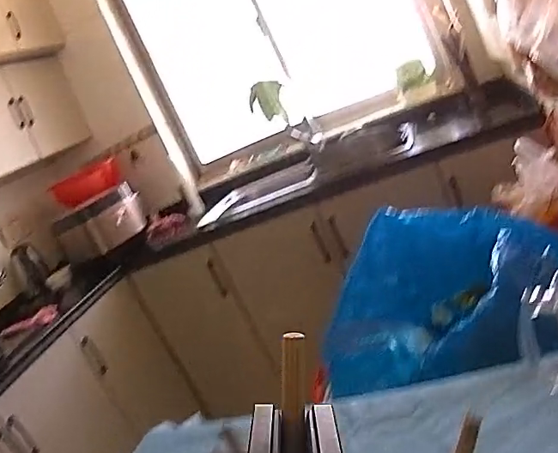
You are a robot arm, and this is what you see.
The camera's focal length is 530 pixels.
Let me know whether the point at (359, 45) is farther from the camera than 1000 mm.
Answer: yep
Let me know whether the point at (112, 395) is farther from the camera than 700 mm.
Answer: yep
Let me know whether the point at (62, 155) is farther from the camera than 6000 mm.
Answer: nope
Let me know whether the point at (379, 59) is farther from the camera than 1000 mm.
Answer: yep
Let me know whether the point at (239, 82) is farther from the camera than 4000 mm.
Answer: nope
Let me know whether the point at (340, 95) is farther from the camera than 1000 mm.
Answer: yep
